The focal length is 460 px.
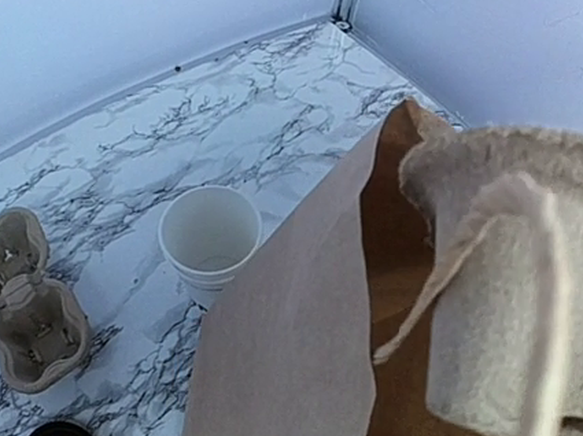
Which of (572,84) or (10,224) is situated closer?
(10,224)

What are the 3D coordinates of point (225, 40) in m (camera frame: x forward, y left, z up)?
(0.740, 0.116, 0.298)

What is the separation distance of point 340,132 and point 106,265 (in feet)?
1.17

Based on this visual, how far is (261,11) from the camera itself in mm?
743

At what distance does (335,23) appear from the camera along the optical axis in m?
0.82

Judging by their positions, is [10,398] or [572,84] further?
[572,84]

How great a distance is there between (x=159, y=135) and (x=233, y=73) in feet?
0.54

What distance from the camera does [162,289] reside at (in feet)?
1.59

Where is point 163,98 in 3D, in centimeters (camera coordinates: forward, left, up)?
(65.4, 19.0, 17.6)

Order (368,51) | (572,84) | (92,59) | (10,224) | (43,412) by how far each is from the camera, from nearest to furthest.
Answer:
(43,412)
(10,224)
(572,84)
(92,59)
(368,51)

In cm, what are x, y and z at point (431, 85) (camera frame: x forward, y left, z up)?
(76.9, -24.1, 23.6)

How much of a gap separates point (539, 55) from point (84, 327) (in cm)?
66.5

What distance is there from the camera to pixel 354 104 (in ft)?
2.21

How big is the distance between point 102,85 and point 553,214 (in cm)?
70.5

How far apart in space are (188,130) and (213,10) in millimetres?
217

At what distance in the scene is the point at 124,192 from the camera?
1.818 ft

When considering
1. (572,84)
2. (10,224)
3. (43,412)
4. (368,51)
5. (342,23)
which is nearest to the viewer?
(43,412)

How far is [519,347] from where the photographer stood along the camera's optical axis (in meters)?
0.06

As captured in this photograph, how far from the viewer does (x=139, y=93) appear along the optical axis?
657 millimetres

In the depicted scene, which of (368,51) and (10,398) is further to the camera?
(368,51)

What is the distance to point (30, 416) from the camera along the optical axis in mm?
394

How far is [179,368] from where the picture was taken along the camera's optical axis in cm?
43.9

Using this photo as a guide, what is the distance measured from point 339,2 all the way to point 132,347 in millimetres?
710
